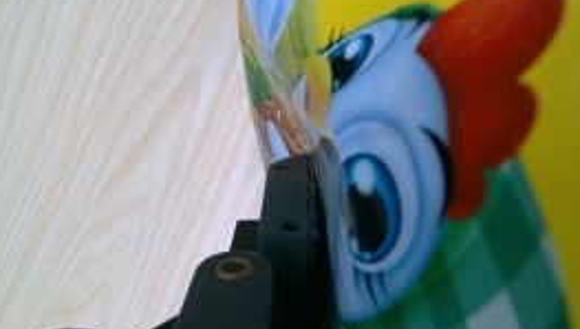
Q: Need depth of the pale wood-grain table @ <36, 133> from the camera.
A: Its depth is about 24.1 cm.
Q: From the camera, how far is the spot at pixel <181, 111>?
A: It's 19.6 cm away.
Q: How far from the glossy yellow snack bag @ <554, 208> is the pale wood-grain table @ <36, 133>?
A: Estimated: 24.8 cm.
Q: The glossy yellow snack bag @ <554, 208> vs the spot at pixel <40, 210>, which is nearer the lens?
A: That's the glossy yellow snack bag @ <554, 208>.
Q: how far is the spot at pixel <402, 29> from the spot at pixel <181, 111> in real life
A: It comes to 14.6 cm.
